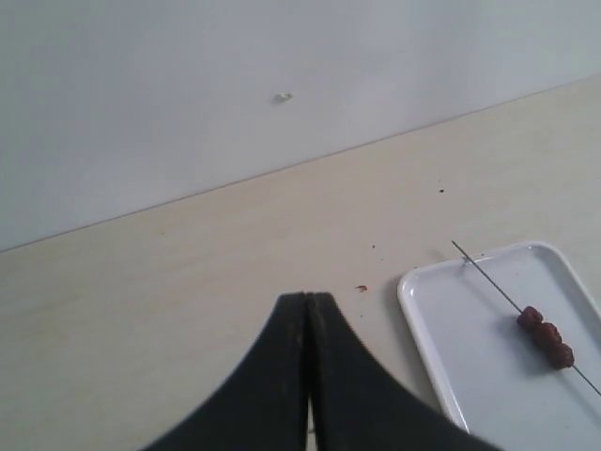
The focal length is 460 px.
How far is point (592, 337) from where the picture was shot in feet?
1.587

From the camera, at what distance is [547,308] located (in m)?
0.505

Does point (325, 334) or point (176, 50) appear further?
point (176, 50)

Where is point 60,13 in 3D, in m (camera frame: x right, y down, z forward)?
(-0.192, -0.154, 0.378)

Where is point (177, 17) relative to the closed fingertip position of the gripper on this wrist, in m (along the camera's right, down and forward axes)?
(-0.109, -0.199, 0.296)

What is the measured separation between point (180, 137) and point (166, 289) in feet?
0.590

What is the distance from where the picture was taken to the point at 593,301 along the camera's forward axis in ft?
1.644

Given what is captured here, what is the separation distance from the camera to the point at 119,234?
599mm

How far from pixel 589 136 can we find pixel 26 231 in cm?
74.8

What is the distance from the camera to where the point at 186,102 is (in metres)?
0.500

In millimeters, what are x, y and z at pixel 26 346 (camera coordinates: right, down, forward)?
(-302, 157, 519)

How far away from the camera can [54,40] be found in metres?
0.395

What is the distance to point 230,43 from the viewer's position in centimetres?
45.8

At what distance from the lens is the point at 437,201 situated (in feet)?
1.953

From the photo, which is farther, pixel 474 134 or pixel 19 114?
pixel 474 134

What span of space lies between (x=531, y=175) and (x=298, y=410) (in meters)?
0.623

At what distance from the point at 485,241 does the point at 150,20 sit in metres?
0.435

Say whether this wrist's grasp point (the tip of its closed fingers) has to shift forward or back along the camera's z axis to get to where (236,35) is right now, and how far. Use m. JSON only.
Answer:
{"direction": "forward", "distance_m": 0.333}

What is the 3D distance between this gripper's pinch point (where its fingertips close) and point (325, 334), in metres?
0.028

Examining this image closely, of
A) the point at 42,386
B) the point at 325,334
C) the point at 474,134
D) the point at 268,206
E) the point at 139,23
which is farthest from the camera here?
the point at 474,134

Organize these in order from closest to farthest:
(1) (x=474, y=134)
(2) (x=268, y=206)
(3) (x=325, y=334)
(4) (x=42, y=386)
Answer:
(3) (x=325, y=334) < (4) (x=42, y=386) < (2) (x=268, y=206) < (1) (x=474, y=134)

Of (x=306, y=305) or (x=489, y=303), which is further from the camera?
(x=489, y=303)

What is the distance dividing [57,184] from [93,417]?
0.255m

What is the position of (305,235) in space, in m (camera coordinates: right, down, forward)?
(0.009, 0.039, 0.579)

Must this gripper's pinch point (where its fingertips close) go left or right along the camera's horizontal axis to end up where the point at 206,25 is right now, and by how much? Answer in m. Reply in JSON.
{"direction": "left", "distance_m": 0.087}

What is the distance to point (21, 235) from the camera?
0.581 m

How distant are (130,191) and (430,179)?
387 mm
